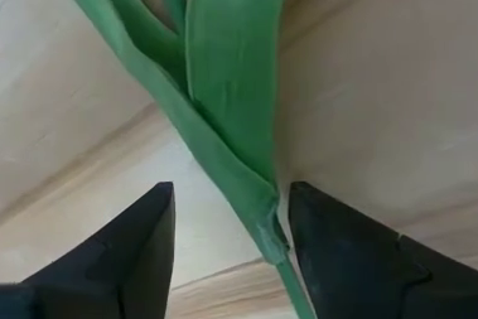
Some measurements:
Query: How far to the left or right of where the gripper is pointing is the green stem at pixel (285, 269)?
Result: 0.013 meters right
